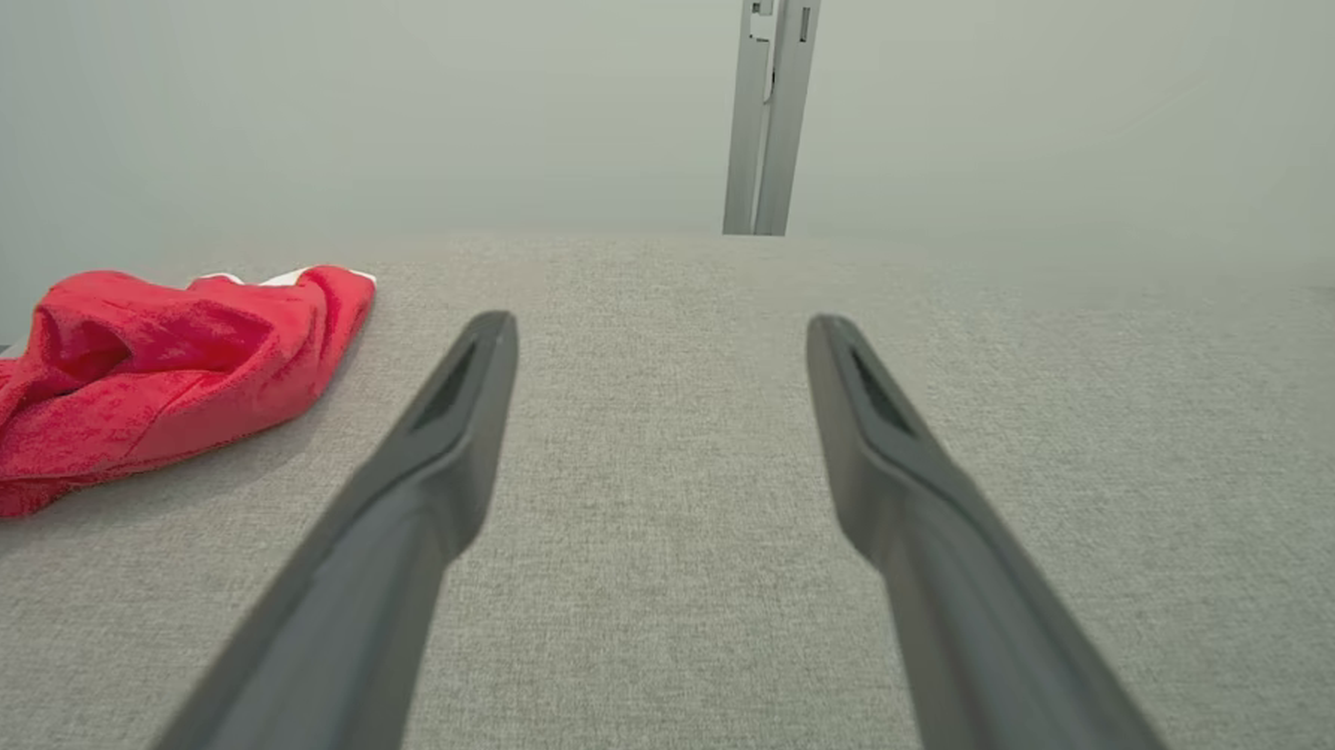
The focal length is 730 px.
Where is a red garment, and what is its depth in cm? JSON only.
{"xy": [157, 371], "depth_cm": 27.4}
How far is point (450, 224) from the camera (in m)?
0.863
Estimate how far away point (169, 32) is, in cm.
75.5
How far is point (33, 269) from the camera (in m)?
0.878
